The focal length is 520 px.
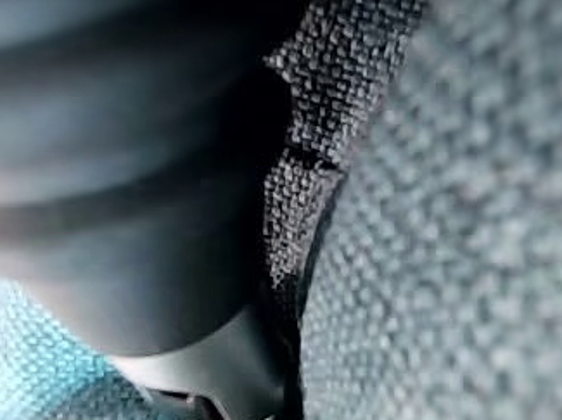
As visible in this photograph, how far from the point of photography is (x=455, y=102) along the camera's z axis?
5.4cm

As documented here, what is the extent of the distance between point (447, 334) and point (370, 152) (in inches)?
1.00

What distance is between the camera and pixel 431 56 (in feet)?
0.193

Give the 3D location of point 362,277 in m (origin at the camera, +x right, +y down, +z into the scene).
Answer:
(0.010, 0.009, 0.066)

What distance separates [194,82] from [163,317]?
0.142ft

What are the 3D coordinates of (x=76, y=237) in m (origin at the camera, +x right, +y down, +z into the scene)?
(-0.029, 0.004, 0.081)

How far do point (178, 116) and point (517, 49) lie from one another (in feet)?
0.161

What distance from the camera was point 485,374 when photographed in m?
0.048

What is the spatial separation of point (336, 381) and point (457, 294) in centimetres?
2.7

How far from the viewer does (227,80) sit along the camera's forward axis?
0.081 metres

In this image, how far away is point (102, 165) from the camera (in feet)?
0.245

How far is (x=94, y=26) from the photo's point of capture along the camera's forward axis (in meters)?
0.061

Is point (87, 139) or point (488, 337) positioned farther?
point (87, 139)

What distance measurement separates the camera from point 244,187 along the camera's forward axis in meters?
0.082

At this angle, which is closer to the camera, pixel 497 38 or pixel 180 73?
pixel 497 38

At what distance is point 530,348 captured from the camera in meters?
0.045

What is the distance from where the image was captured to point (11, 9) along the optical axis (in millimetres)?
59

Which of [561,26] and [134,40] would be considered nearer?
[561,26]

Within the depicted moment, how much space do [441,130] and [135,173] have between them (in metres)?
0.043

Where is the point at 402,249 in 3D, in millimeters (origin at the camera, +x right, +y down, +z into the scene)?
(14, 5, 59)
